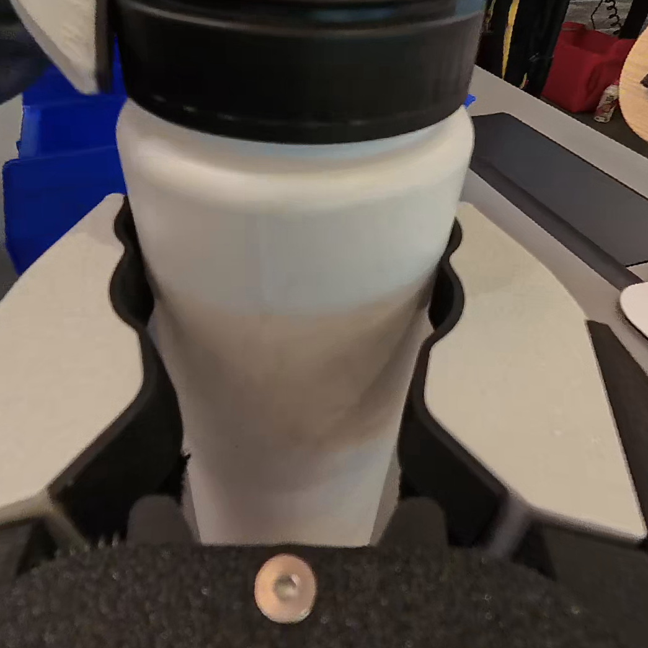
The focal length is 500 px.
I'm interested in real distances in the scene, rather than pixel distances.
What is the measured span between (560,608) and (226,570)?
3.2cm

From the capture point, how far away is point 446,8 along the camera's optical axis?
6.8 centimetres

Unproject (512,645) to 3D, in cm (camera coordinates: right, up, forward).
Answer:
(1.7, -2.8, 5.2)

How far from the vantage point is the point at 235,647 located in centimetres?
5.0

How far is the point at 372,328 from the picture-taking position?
100mm

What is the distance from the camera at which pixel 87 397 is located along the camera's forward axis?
7.3 cm

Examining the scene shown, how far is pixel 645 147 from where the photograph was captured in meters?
2.039

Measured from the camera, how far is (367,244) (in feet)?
0.272

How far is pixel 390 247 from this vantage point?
0.086 m

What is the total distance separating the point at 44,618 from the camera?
0.166ft

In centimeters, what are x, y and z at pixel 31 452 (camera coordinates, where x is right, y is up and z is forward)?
(-3.8, -1.6, 6.6)

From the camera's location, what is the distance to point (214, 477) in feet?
0.458

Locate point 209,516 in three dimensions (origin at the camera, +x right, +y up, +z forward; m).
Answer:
(-0.036, -0.055, 0.160)
